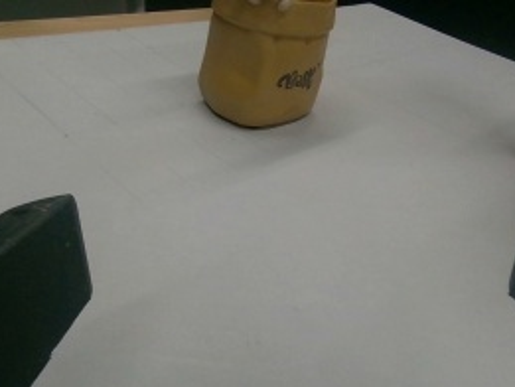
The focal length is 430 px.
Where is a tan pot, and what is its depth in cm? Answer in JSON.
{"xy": [269, 60], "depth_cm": 25.4}
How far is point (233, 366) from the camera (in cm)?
15.1
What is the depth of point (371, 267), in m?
0.201
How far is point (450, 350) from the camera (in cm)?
17.2
